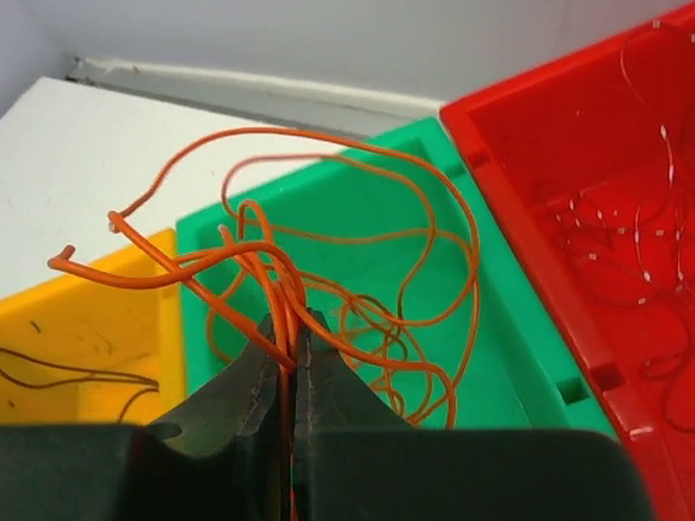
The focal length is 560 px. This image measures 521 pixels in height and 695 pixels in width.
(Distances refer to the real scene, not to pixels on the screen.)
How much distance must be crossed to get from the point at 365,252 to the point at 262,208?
0.055m

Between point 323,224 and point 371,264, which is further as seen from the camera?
point 371,264

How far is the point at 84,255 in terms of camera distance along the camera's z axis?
36.7 centimetres

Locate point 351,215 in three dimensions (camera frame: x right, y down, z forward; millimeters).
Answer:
(1, -19, 237)

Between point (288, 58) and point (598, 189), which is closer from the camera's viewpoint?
point (598, 189)

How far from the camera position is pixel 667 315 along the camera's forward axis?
22.6 centimetres

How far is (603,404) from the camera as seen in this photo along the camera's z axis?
5.81 inches

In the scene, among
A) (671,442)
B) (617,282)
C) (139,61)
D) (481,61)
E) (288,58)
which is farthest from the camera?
(139,61)

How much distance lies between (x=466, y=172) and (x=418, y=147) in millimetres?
27

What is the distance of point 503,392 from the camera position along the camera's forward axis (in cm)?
22.8

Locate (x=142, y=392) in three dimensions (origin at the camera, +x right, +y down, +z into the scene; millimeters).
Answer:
(-107, 69, 285)

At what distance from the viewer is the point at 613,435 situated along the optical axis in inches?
5.64

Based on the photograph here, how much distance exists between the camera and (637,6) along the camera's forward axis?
0.764 feet

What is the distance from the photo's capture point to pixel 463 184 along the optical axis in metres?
0.199

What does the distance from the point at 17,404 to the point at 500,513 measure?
28.6cm

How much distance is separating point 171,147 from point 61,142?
0.418ft

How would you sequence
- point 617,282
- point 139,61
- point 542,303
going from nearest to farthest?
1. point 542,303
2. point 617,282
3. point 139,61

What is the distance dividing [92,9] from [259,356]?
48.1 centimetres

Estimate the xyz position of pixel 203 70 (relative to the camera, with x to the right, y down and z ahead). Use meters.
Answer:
(-0.121, -0.159, 0.458)

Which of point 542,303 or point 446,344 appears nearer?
point 542,303

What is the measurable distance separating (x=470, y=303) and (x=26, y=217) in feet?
1.138

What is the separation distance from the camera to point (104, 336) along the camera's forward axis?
0.887 feet

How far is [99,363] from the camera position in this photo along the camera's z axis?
288 mm
